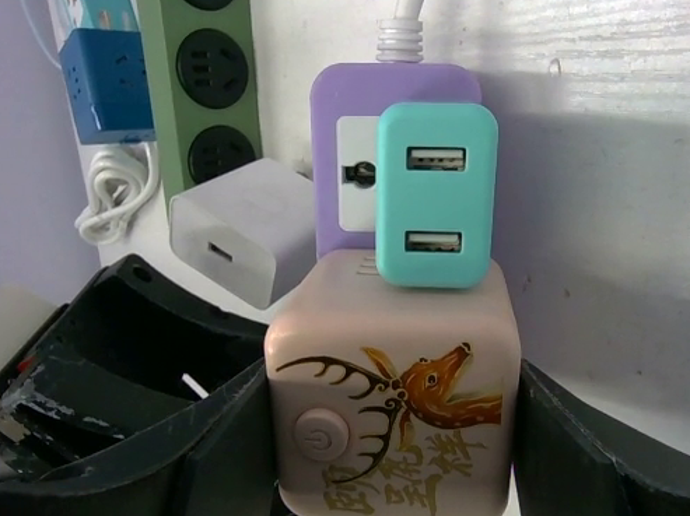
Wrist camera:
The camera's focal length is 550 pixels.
Of the purple socket and the green power strip, how many sit further left in the photo than the green power strip: one or none?
a) one
b) none
Answer: b)
For which would a laser rangefinder at the camera measure a longer light flight time: the green power strip or the purple socket?
a) the purple socket
b) the green power strip
Answer: b)
If you covered the half of the photo that doesn't show the green power strip, which half would stay visible, left or right?
a) left
b) right
Answer: a)
Scanning this photo from top to bottom, which do you reach first, the green power strip or the blue adapter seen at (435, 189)?
a) the green power strip
b) the blue adapter
Answer: a)
Suppose scene points in front of the lens get negative z values. Which object's z is the minimum of the two, the purple socket or the green power strip?
a) the purple socket
b) the green power strip
Answer: b)
